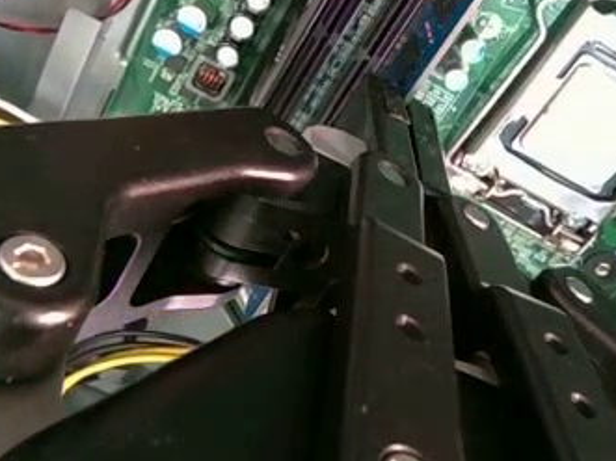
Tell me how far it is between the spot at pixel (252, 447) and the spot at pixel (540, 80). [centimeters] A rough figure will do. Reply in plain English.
Straight-line distance, the spot at pixel (252, 447) to the spot at pixel (540, 80): 15cm.

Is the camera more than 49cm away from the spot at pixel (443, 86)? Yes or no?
no

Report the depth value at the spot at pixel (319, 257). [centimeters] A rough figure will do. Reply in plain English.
By my estimate, the spot at pixel (319, 257) is 11cm from the camera.

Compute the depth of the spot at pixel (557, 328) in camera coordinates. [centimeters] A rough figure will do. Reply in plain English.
From the viewpoint of this photo, the spot at pixel (557, 328) is 10cm away.

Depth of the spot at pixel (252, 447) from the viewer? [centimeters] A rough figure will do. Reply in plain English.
The range from the camera to the spot at pixel (252, 447) is 7cm.

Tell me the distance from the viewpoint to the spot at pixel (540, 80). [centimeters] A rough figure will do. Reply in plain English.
The scene depth at the spot at pixel (540, 80) is 19cm.

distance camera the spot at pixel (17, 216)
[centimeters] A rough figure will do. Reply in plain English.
Looking through the camera, the spot at pixel (17, 216) is about 8cm away.

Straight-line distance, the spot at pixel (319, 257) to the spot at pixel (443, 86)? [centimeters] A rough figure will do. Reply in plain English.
distance from the spot at pixel (319, 257) to the spot at pixel (443, 86) is roughly 11cm

